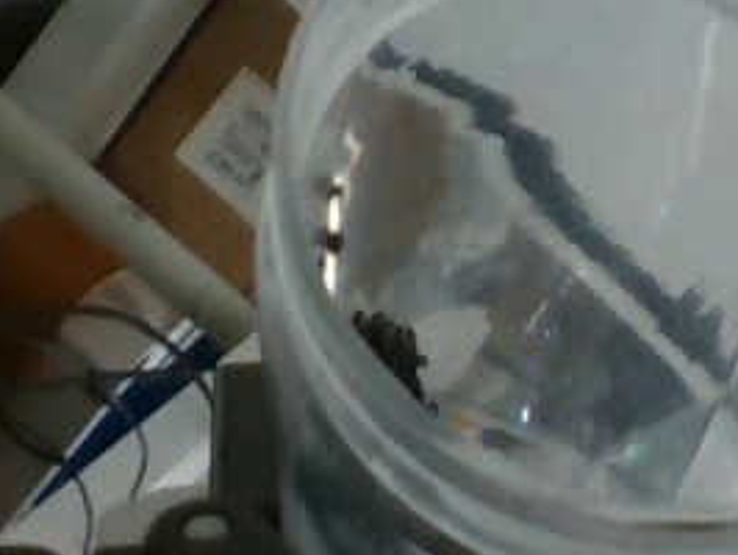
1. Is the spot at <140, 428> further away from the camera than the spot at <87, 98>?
No
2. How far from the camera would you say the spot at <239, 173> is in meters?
1.41 metres
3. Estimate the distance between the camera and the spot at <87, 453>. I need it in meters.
1.31 metres
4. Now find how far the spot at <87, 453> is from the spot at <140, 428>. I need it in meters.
0.43 metres
